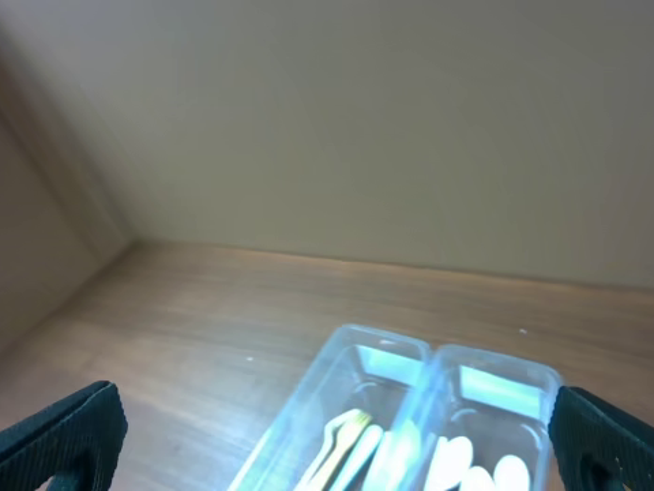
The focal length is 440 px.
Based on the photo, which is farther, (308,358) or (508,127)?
(308,358)

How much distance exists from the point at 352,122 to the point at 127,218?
759 mm

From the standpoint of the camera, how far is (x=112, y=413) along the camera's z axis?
0.303 ft

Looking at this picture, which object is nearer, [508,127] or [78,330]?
[508,127]

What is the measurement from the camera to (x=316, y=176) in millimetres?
744

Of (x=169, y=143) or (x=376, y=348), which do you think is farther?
(x=169, y=143)

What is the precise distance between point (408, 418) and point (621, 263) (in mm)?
375

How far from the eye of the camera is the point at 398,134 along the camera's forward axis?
61.8cm

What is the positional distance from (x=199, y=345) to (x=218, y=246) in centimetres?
30.8

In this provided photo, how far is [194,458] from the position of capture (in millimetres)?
598

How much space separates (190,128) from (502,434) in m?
0.696

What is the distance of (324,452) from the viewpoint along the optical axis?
53.7 centimetres

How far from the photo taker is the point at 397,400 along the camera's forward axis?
57.2 centimetres

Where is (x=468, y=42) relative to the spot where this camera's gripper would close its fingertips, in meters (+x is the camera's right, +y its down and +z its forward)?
(0.159, -0.265, 0.401)

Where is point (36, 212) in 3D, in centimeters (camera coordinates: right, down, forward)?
(-64.0, -7.4, 98.2)

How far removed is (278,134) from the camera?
720 millimetres

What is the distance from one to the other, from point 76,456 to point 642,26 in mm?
543

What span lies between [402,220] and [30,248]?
81.6cm

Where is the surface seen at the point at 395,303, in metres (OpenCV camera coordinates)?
(0.113, 0.094, 0.719)

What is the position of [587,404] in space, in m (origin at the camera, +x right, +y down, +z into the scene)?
(0.049, 0.030, 0.082)

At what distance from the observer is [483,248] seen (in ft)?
2.245

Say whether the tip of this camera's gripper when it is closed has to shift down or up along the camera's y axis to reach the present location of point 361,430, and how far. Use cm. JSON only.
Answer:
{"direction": "down", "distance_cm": 19.3}

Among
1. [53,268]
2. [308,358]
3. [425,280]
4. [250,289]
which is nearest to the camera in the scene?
[308,358]

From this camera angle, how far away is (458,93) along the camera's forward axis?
54.0 centimetres

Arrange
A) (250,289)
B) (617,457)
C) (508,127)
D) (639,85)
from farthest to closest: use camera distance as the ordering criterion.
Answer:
(250,289) → (508,127) → (639,85) → (617,457)

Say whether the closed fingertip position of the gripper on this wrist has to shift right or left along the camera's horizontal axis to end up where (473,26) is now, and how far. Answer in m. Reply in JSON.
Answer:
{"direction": "right", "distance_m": 0.160}

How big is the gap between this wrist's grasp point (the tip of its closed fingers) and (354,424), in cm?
49.5
